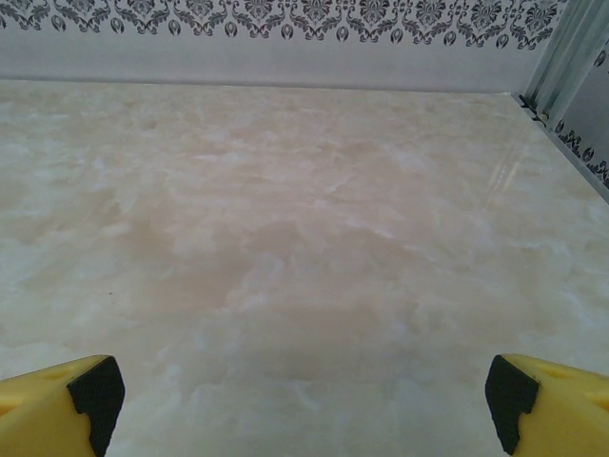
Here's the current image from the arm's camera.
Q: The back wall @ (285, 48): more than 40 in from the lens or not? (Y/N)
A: N
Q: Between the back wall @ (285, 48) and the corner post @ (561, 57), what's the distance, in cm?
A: 30.5 cm
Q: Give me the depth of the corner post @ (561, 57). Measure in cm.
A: 41.0 cm
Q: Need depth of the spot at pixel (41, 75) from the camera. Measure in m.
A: 0.405 m
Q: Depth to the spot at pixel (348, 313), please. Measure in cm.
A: 20.7 cm
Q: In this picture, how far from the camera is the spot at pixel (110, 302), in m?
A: 0.204 m
